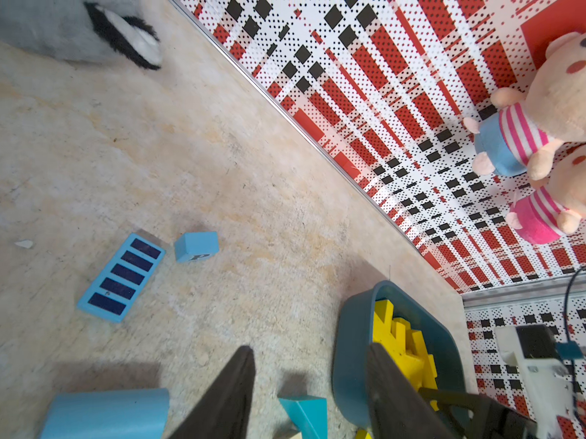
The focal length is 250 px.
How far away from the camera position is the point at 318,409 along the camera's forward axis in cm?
24.0

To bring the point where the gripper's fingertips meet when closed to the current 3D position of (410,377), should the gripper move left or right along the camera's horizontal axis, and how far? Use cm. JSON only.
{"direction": "right", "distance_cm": 14.2}

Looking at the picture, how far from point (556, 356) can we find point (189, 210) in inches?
14.88

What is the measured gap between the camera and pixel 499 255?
1.948ft

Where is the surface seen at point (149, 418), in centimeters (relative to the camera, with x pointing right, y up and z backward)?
(-9.0, -11.9, -16.5)

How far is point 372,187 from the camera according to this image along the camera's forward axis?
55.7 centimetres

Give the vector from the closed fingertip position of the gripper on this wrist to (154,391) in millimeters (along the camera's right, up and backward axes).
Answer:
(-102, -62, -83)

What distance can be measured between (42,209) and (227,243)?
0.141 meters

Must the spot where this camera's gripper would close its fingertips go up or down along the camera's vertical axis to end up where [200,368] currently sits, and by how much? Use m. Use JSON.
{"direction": "down", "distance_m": 0.069}

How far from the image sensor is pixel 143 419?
162mm

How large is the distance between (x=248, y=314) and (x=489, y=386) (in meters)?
0.720

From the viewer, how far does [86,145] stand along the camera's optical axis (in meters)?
0.221

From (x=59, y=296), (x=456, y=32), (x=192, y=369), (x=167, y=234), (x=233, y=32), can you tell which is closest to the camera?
(x=59, y=296)

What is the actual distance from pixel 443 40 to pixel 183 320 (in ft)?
1.476

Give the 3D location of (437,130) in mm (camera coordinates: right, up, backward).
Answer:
(259, 149, -422)

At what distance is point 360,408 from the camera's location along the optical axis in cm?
25.1

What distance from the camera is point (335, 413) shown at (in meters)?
0.287

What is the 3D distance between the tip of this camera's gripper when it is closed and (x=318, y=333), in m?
0.232

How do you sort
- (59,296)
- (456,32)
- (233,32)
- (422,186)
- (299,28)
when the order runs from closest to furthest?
(59,296) < (456,32) < (299,28) < (233,32) < (422,186)

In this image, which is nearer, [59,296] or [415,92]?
[59,296]

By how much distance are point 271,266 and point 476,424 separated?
0.243 m

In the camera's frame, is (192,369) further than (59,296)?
Yes

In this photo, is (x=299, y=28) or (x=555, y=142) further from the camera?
(x=299, y=28)

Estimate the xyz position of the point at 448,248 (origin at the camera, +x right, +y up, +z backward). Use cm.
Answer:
(41.3, -7.3, -62.7)

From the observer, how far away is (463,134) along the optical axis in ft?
1.357

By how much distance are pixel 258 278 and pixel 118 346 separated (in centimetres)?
13.1

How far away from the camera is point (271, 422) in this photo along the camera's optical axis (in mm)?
238
